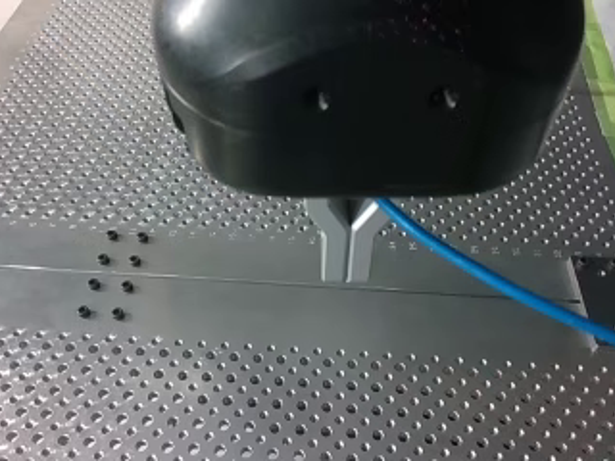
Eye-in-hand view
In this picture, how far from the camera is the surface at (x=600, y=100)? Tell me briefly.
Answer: About 738 millimeters.
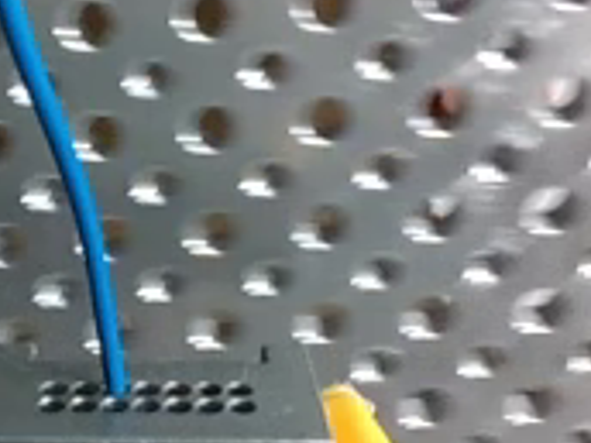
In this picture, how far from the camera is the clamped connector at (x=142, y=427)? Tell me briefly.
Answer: About 125 millimeters.
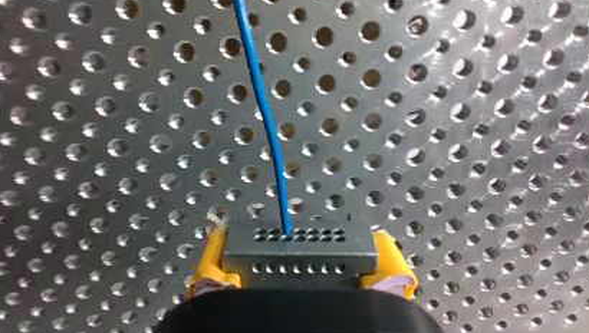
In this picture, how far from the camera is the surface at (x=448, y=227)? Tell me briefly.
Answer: About 226 millimeters.
